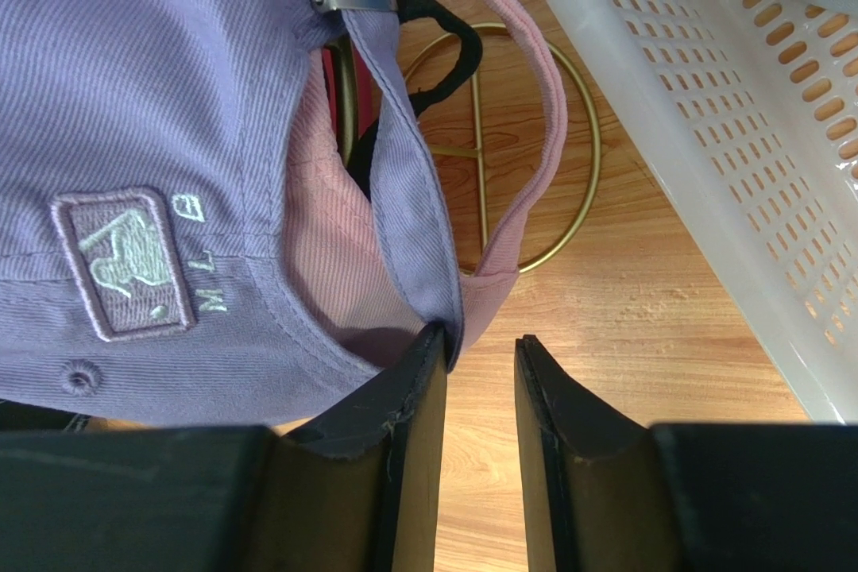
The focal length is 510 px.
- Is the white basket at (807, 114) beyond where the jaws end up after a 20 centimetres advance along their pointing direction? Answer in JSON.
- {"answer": false}
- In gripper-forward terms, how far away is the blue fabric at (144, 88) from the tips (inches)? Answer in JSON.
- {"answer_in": 0.4}
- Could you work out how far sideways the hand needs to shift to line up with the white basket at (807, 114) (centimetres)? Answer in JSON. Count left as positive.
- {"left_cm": -13.7}
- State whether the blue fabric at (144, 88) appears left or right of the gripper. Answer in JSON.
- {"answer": "left"}
